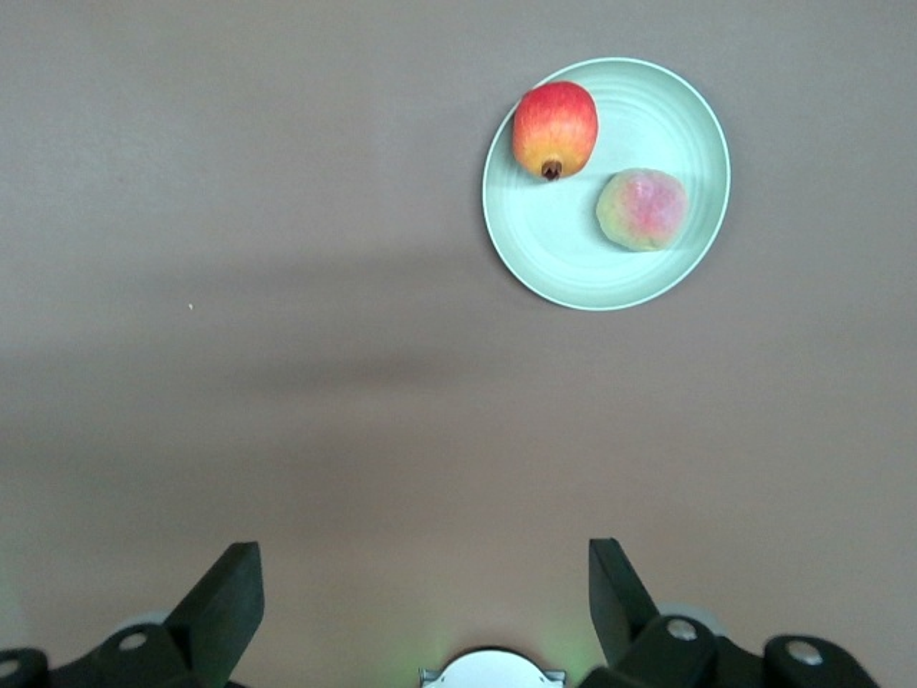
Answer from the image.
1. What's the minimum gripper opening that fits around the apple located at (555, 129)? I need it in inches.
Roughly 3 in.
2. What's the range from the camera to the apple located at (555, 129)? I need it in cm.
45 cm.
